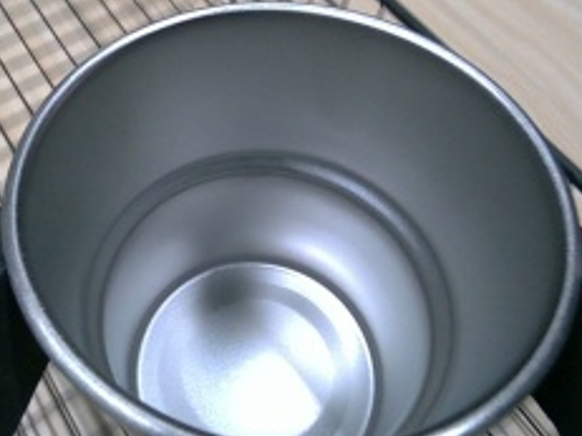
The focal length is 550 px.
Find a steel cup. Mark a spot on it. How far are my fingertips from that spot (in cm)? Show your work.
Where the fingertips would meet: at (259, 213), depth: about 11.2 cm
Steel cup: at (288, 245), depth: about 13.1 cm
Forward = object depth - fingertip depth = 13.1 - 11.2 = 1.9 cm
Right of the fingertips: about 0.8 cm
Down from the fingertips: about 0.9 cm
Distance = sqrt(forward^2 + right^2 + down^2) = sqrt(1.9^2 + 0.8^2 + 0.9^2) = 2.2 cm
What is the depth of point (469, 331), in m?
0.090
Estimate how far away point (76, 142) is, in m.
0.089
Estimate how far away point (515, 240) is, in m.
0.083
